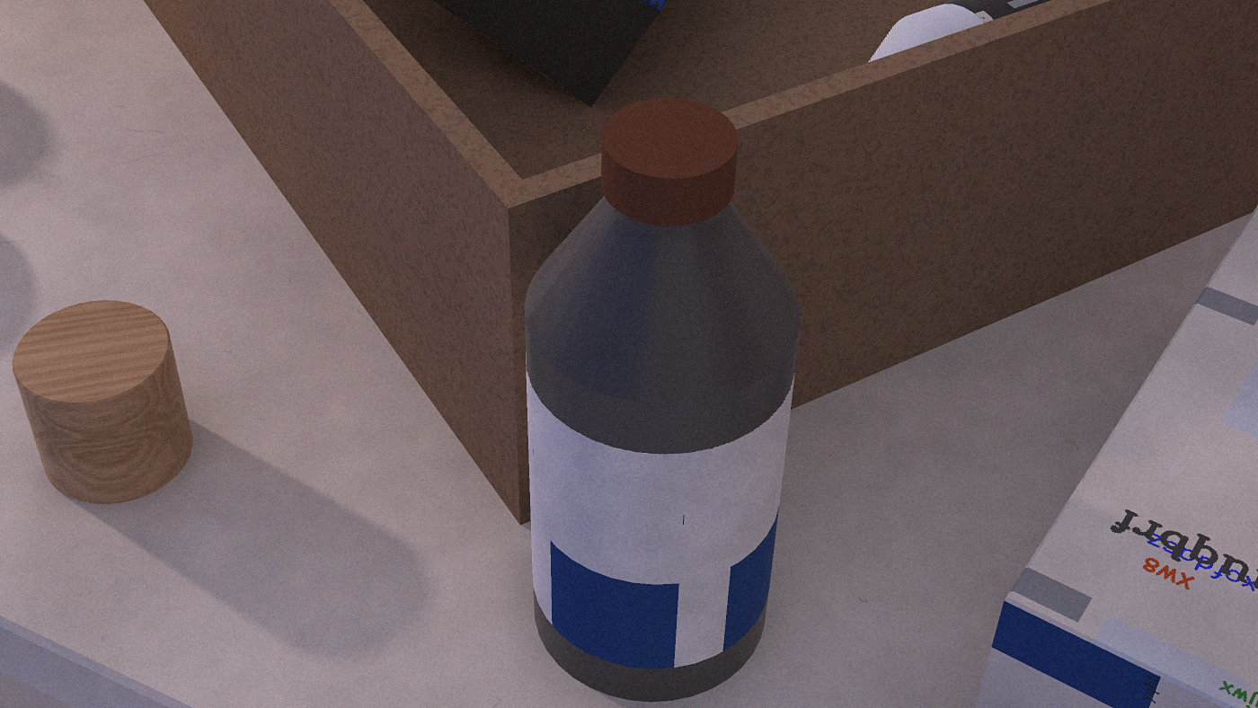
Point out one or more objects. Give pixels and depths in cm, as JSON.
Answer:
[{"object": "cylinder", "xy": [103, 401], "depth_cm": 48.0}]

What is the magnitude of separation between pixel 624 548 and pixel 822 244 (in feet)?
0.420

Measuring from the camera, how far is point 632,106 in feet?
1.248

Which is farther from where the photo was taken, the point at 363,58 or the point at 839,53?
the point at 839,53

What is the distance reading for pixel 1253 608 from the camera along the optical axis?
0.393m

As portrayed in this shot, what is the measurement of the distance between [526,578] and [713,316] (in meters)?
0.141

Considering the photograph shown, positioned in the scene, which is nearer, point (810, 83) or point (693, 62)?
point (810, 83)

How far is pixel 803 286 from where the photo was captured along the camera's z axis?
0.507 m

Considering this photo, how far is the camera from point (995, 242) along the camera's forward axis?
0.546m

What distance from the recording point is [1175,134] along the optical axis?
0.563 meters

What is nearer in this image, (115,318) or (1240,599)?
(1240,599)

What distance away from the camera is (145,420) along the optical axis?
494 millimetres

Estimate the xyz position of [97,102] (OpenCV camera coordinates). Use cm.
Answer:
(-20.6, -9.7, 65.9)

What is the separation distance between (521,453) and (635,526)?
3.21 inches

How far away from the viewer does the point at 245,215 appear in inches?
24.02

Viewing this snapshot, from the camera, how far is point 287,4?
20.90 inches

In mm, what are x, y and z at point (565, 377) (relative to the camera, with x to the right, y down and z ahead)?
(-15, 5, 389)

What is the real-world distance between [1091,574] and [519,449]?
0.542 feet
